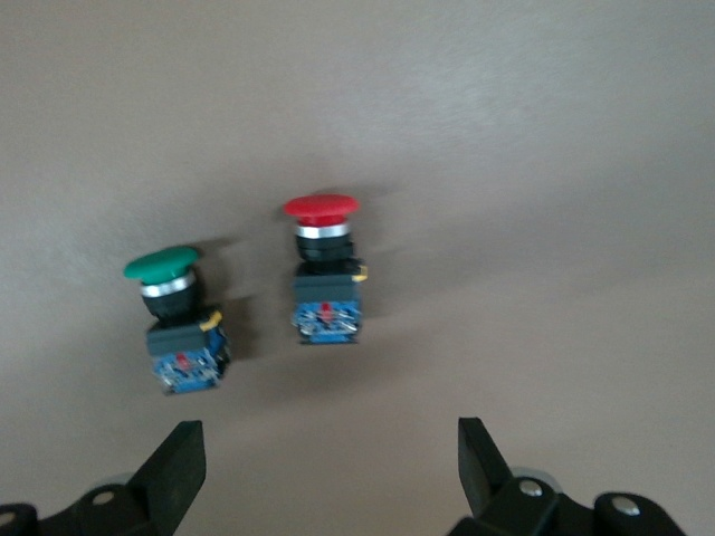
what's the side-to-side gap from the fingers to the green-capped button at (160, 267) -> I'd say 9.3 cm to the left.
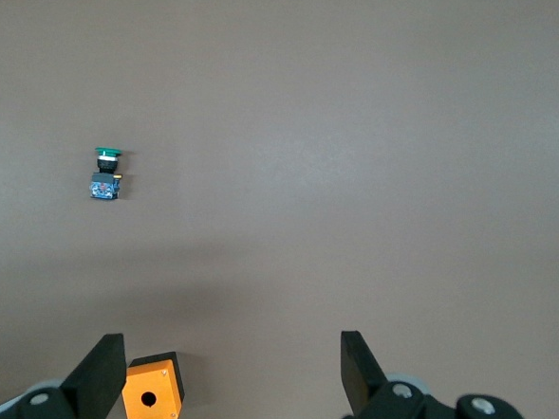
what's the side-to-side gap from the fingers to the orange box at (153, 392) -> I'd say 13.7 cm to the left.
